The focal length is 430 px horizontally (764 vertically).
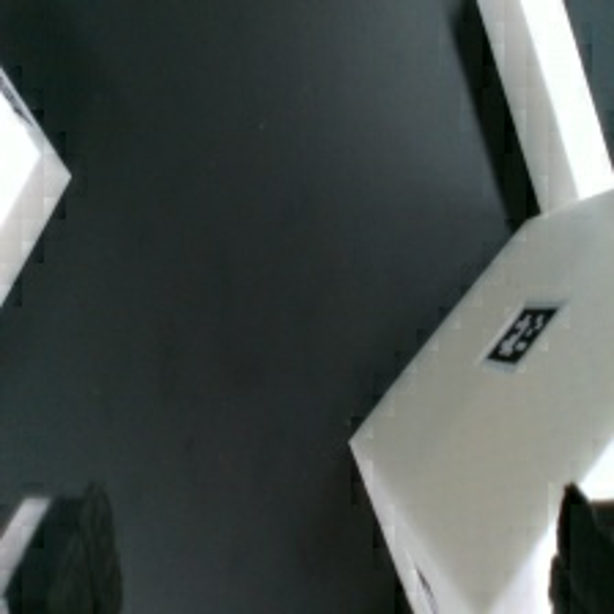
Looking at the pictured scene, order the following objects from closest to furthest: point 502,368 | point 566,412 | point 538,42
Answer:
point 566,412 < point 502,368 < point 538,42

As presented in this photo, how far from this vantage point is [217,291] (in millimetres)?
221

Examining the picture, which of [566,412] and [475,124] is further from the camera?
[475,124]

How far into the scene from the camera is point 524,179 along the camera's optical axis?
0.795 feet

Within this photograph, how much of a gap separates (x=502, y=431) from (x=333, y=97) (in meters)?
0.136

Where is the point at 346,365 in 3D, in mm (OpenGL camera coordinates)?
(19, -19, -229)

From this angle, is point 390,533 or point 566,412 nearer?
point 566,412

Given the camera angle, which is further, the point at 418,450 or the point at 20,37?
the point at 20,37

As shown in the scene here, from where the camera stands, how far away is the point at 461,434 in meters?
0.150

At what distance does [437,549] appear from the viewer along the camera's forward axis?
0.398 ft

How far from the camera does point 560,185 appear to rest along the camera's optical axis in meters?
0.222

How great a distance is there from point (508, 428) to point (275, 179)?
5.32 inches

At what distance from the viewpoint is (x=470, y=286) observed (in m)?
0.238

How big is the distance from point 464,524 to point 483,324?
0.291 ft

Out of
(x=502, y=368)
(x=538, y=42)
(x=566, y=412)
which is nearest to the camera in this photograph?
(x=566, y=412)

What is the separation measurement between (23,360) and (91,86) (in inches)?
3.23

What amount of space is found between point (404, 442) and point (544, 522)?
0.081 m

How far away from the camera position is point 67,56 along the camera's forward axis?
0.214 metres

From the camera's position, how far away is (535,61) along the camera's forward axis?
0.700 feet

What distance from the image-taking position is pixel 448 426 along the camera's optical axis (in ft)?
0.526

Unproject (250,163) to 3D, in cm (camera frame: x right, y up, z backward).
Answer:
(-3.1, 4.1, -22.4)

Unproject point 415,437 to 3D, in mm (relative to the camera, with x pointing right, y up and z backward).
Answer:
(42, -31, -175)
